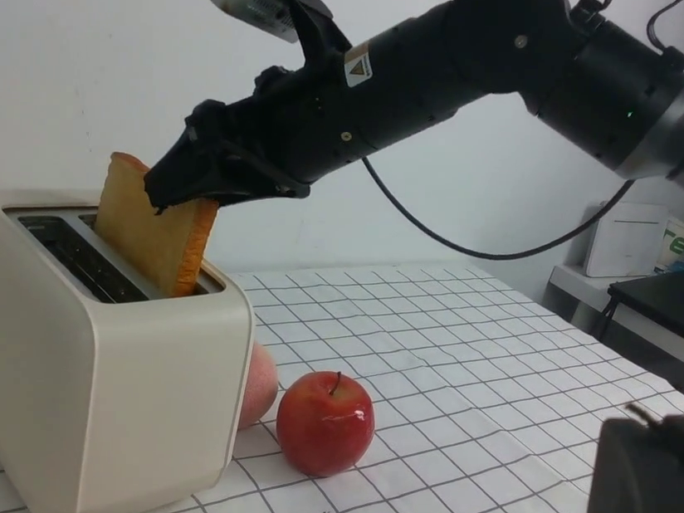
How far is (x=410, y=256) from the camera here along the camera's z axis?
1139 millimetres

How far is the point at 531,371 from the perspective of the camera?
2.954 feet

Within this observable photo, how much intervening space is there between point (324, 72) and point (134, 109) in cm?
42.1

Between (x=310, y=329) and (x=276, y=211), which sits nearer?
(x=310, y=329)

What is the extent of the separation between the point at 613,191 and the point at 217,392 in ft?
3.49

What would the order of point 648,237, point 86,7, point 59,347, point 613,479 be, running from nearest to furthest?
point 613,479
point 59,347
point 86,7
point 648,237

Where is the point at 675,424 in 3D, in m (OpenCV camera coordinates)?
(0.049, 0.025, 0.109)

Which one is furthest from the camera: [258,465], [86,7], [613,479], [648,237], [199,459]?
[648,237]

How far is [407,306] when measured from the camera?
0.99 meters

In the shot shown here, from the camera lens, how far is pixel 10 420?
48.5cm

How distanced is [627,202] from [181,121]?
0.89m

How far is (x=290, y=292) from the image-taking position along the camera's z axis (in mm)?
928

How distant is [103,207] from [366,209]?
542 mm

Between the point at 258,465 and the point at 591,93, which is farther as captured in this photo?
the point at 258,465

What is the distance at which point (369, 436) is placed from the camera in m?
0.60

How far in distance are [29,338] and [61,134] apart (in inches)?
13.75

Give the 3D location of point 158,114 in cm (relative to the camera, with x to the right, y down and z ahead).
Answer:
(-19.3, -14.9, 80.0)

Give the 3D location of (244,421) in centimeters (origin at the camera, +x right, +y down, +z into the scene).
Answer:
(-8.0, 13.6, 61.4)

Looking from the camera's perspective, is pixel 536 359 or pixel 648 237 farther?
pixel 648 237

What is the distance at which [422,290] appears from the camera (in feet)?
3.47

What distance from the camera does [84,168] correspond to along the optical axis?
2.566 ft

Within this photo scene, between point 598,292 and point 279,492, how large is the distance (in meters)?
0.90

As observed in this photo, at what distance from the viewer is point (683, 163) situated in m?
0.39
